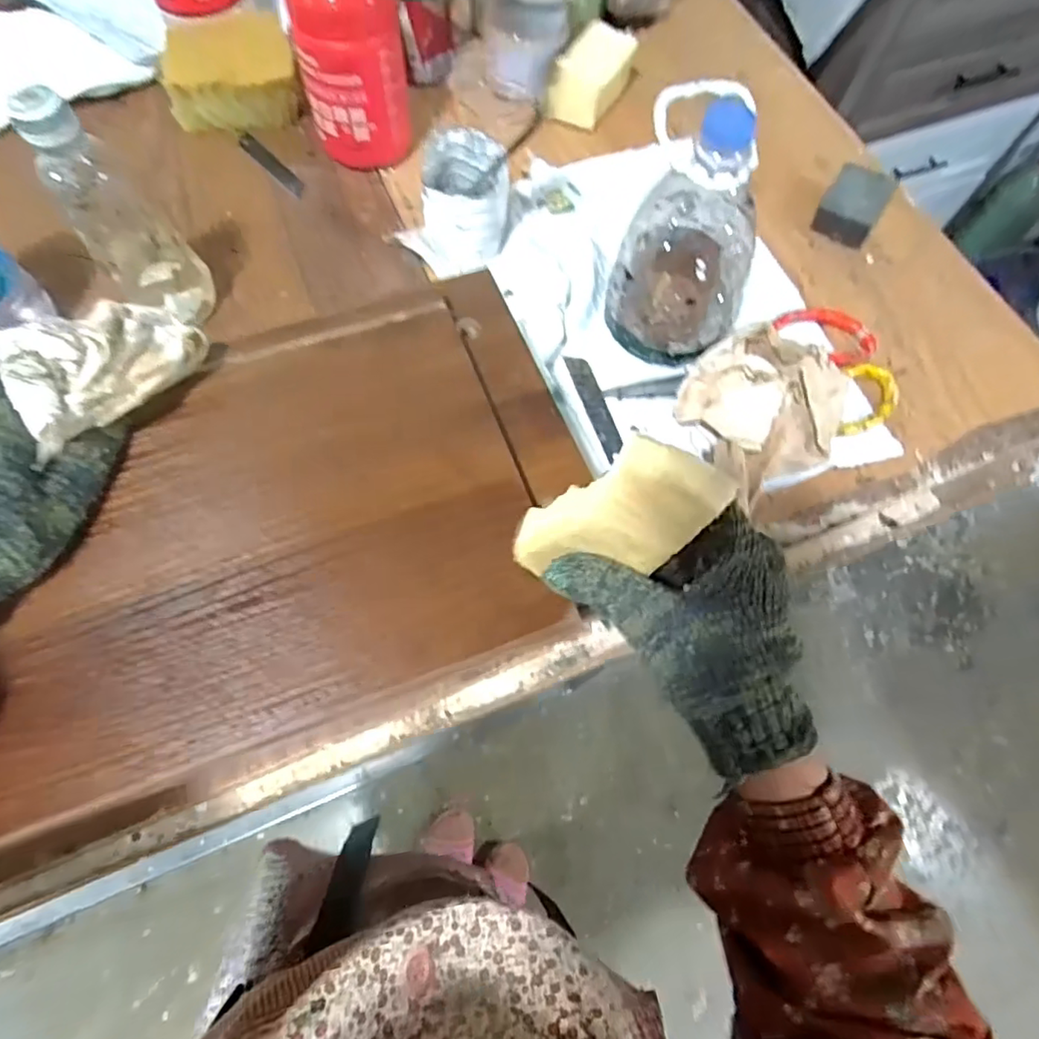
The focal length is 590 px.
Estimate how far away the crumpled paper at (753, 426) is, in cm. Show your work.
Opposite edges: (715, 464), (839, 368)
Real span ≈ 11.8 cm
Span in pixels = √((839 - 715)² + (464 - 368)²) = 157 px
Distance = focal length · real span / span in pixels = 590 · 11.8 / 157 = 44.3 cm
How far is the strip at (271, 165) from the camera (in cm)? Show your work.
Opposite edges: (239, 135), (303, 193)
Real span ≈ 7.8 cm
Span in pixels = √((303 - 239)² + (193 - 135)²) = 86 px
Distance = focal length · real span / span in pixels = 590 · 7.8 / 86 = 53.5 cm
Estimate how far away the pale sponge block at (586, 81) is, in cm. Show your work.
Opposite edges: (607, 24), (574, 127)
Real span ≈ 10.4 cm
Span in pixels = √((607 - 574)² + (127 - 24)²) = 108 px
Distance = focal length · real span / span in pixels = 590 · 10.4 / 108 = 56.8 cm
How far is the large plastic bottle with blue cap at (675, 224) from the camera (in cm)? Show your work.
Opposite edges: (730, 82), (655, 363)
Real span ≈ 20.9 cm
Span in pixels = √((730 - 655)² + (363 - 82)²) = 291 px
Distance = focal length · real span / span in pixels = 590 · 20.9 / 291 = 42.4 cm
